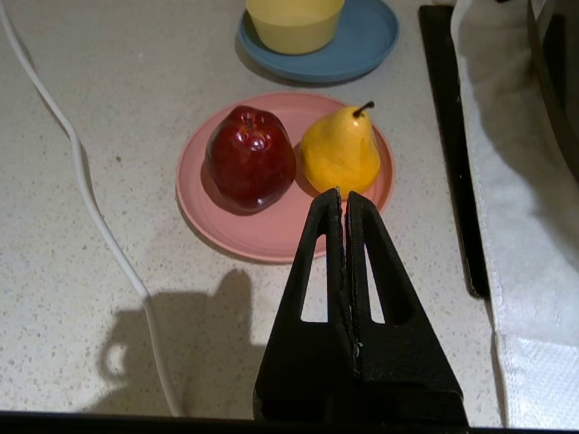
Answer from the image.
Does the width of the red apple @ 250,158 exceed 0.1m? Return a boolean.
false
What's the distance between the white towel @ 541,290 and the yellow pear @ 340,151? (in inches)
Estimated: 7.7in.
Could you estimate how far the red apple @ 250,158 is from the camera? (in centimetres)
I'd say 29.9cm.
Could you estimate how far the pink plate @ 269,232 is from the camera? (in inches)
13.7in from the camera.
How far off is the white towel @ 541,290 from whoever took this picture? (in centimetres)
31.3cm.
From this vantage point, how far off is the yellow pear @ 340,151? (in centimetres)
The depth is 31.3cm.
